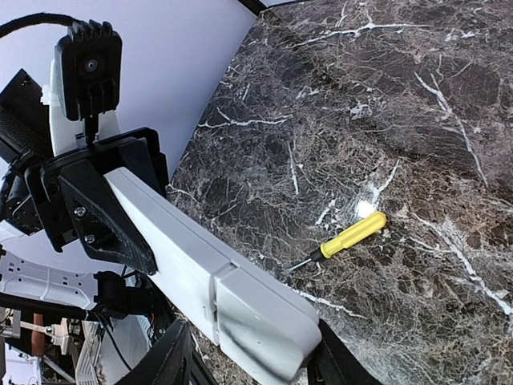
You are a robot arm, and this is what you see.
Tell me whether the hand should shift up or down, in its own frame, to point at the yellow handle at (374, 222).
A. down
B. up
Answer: A
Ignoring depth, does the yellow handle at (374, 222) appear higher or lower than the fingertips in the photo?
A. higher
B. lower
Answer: A
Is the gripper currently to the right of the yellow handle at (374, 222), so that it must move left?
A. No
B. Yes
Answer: A
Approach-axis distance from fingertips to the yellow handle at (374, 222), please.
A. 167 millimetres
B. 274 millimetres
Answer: A
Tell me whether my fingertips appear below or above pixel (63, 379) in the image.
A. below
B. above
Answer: B
